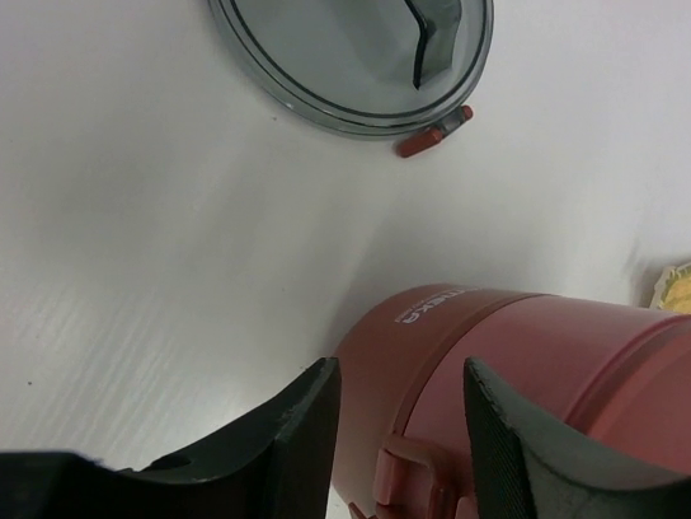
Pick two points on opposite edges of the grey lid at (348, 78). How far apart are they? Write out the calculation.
True span ≈ 11.2 cm
Edges: (252, 78), (479, 78)
Span in the image = 479 - 252 = 227 px
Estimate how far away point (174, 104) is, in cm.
21.7
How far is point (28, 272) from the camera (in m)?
0.198
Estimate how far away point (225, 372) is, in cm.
24.3
